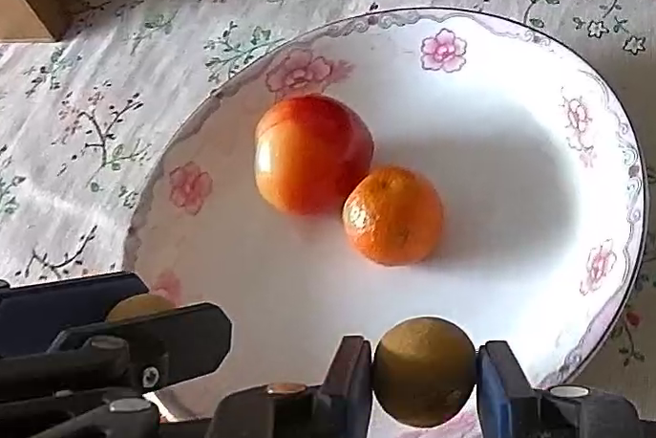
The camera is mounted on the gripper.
**Question:** Is the horizontal gap from the white floral plate located at 526,145 to the left edge bigger than half the image width?
**Answer:** yes

**Question:** Ignoring the half of the frame that the part of the white floral plate located at 526,145 is in, which half remains to look at, left or right?
**Answer:** left

